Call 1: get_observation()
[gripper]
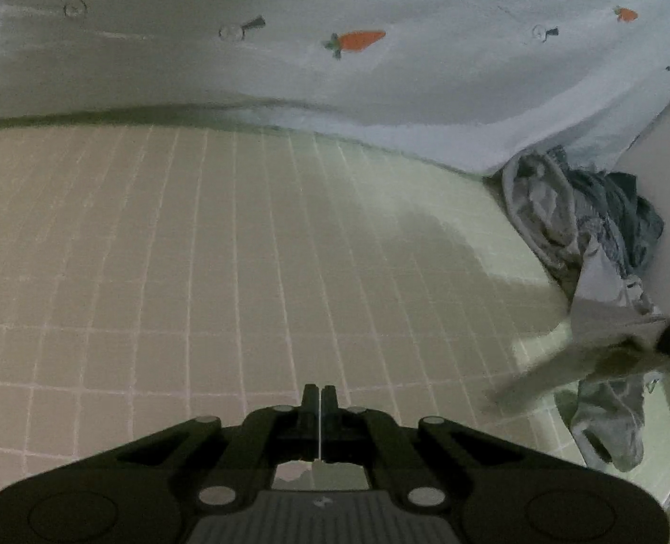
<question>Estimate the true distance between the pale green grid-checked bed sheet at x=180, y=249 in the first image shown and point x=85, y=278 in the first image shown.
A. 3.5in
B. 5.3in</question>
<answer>A.</answer>
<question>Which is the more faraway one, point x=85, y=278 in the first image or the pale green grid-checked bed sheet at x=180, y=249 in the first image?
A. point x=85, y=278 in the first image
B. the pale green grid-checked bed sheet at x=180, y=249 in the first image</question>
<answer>B.</answer>
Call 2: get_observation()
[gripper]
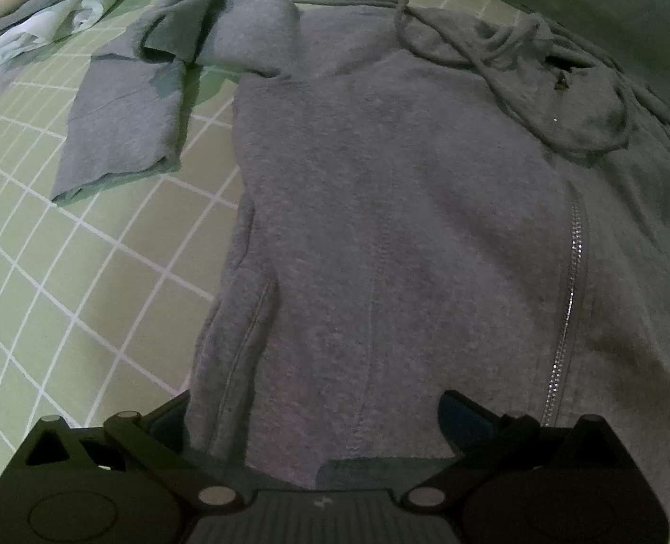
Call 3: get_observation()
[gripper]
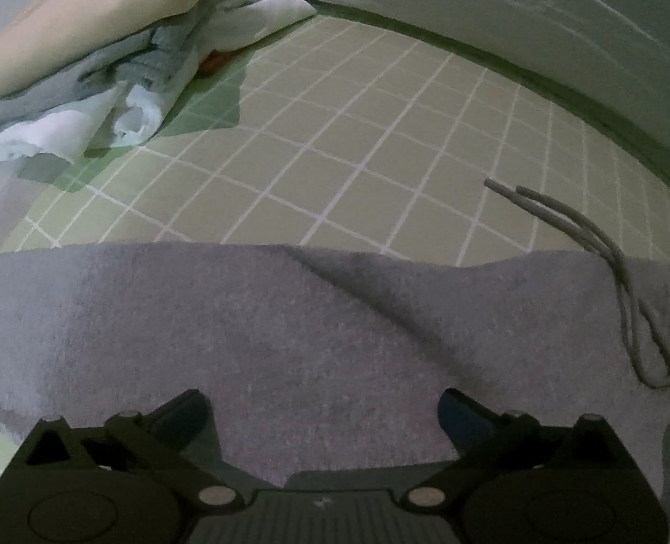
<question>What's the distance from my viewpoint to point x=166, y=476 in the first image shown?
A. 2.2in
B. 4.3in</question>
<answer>A.</answer>
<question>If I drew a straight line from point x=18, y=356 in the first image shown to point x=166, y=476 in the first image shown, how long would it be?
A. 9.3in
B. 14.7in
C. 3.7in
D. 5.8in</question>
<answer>A.</answer>
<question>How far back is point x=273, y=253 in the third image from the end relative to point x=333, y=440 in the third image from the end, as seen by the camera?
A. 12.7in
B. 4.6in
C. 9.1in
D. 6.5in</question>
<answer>C.</answer>
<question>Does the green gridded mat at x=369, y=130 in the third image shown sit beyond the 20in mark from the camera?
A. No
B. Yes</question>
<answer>A.</answer>
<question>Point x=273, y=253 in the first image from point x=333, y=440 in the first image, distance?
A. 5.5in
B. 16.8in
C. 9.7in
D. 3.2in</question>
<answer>C.</answer>
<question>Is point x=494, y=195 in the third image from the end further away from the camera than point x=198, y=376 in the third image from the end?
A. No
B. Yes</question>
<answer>B.</answer>
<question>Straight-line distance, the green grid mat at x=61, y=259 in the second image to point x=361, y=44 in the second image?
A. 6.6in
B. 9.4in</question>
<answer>B.</answer>
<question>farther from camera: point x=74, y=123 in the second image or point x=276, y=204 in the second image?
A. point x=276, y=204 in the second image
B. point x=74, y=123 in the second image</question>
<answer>B.</answer>
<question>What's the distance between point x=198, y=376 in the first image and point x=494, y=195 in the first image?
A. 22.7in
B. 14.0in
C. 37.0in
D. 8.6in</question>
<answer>A.</answer>
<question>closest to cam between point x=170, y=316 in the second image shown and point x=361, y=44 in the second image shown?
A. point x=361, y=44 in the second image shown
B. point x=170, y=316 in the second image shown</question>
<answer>B.</answer>
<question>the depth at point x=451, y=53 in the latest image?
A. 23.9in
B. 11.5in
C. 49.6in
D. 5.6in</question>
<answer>B.</answer>
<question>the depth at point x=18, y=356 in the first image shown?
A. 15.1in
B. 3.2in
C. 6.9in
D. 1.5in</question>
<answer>C.</answer>
